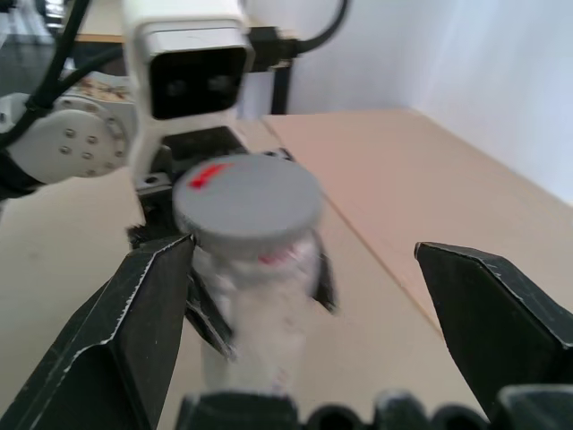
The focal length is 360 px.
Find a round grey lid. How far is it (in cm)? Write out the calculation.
Location: (247, 205)
Edges: (174, 206), (320, 206)
Span in the image = 320 - 174 = 146 px
Actual span ≈ 4.7 cm
Distance from the camera = focal length * actual span / span in the image = 360 * 4.7 / 146 = 11.6 cm
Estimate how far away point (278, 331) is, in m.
0.13
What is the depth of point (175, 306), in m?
0.08
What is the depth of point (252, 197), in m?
0.12
